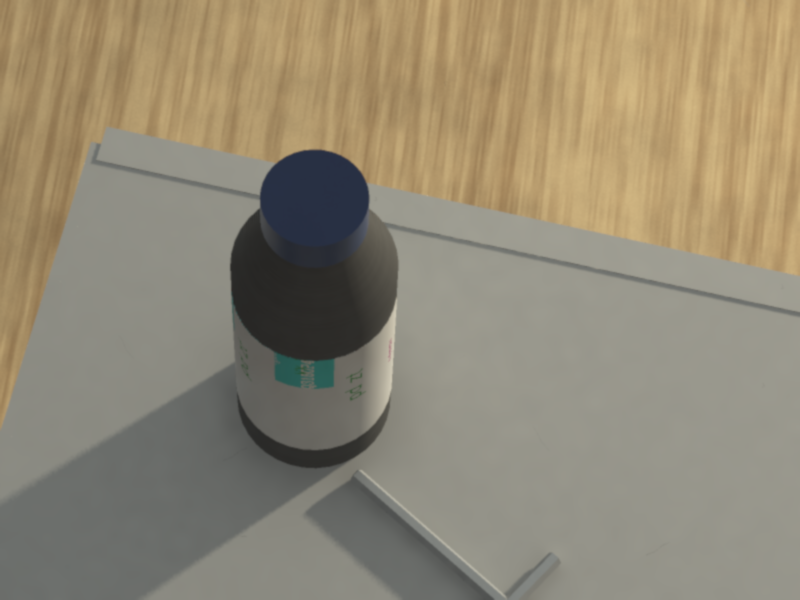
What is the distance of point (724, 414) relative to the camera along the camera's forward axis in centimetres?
92.5

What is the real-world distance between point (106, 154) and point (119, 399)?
87 millimetres

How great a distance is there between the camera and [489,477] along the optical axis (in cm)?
91.3

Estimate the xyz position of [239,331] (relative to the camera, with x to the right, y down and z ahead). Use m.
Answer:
(-0.047, 0.009, 0.854)

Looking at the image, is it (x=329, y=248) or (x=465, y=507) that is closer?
(x=329, y=248)

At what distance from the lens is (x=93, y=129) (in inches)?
60.98

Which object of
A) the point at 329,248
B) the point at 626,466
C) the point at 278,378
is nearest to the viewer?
the point at 329,248

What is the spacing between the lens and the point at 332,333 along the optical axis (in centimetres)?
82.7

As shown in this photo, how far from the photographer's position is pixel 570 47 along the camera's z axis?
5.180ft

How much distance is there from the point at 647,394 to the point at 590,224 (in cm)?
61.0

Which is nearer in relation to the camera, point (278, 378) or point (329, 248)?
point (329, 248)

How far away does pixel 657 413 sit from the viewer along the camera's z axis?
3.032ft

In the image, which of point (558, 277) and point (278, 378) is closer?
point (278, 378)

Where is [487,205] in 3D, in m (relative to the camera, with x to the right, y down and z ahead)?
(0.046, -0.050, 1.536)

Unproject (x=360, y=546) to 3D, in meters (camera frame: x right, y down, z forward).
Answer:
(-0.012, 0.076, 0.902)

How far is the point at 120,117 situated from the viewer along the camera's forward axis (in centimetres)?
155.3

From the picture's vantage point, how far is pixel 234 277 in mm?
834

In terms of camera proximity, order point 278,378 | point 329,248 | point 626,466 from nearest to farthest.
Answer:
point 329,248, point 278,378, point 626,466

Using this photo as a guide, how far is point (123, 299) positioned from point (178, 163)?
0.052 meters

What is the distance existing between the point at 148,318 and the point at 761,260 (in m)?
0.651

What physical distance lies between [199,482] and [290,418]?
0.047m

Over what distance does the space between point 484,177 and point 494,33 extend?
8.8cm

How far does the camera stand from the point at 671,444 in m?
0.920
